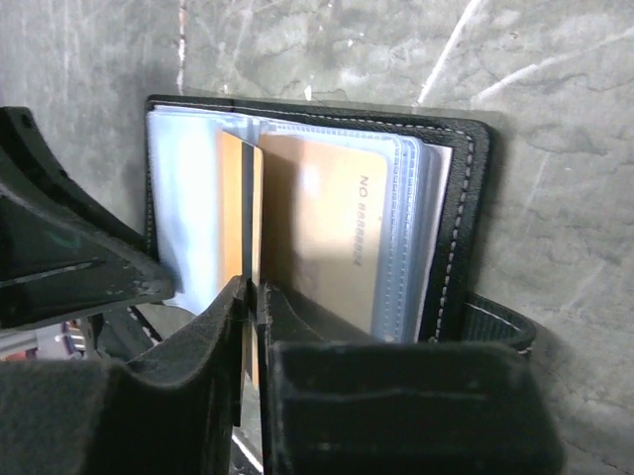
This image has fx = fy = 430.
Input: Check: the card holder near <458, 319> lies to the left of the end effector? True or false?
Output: False
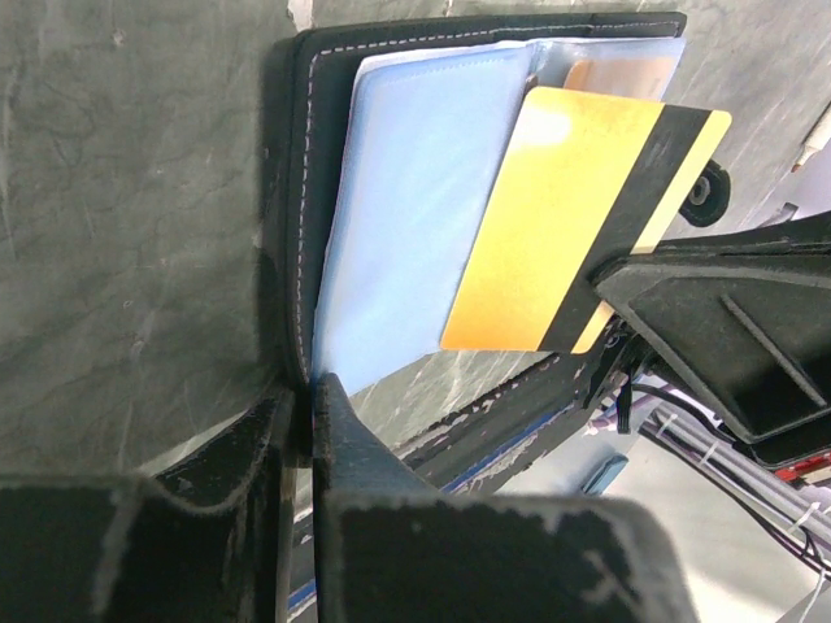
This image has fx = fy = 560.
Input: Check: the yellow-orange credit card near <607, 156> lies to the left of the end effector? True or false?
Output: False
